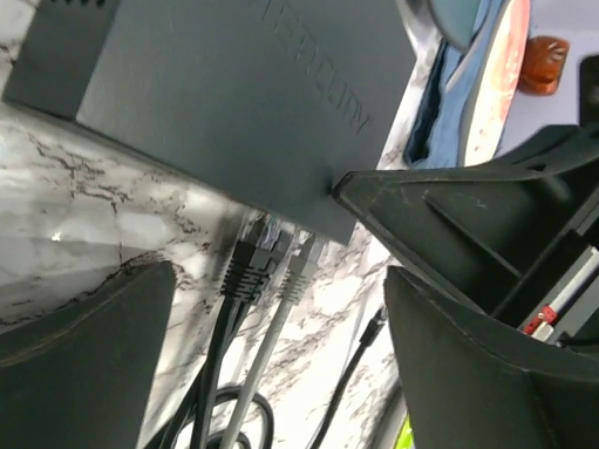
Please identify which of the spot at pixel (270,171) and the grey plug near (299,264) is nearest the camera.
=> the spot at pixel (270,171)
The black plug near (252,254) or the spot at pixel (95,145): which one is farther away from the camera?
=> the black plug near (252,254)
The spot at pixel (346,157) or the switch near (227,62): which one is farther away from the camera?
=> the spot at pixel (346,157)
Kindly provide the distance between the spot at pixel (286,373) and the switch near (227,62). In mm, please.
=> 205 mm
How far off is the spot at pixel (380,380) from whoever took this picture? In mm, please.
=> 503 mm
